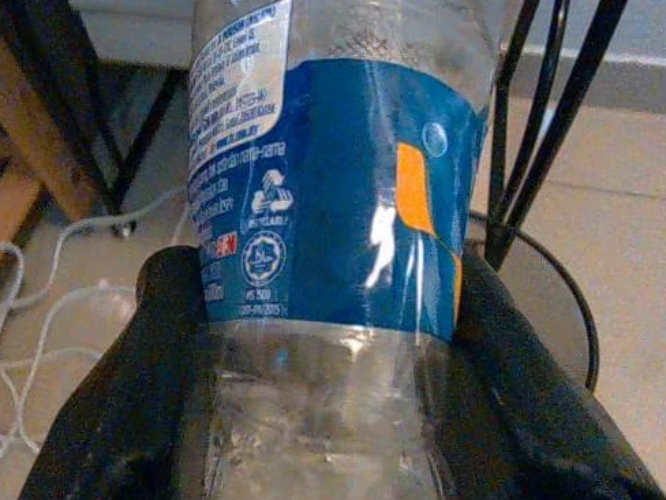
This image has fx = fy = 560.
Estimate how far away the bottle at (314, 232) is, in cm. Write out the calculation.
Actual span ≈ 3.6 cm
Opposite edges: (197, 231), (463, 235)
Span in pixels = √((463 - 197)² + (235 - 231)²) = 266 px
Distance from the camera = focal length × actual span / span in pixels = 560 × 3.6 / 266 = 7.6 cm
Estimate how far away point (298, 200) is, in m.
0.069
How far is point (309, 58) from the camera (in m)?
0.073
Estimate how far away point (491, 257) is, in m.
0.584
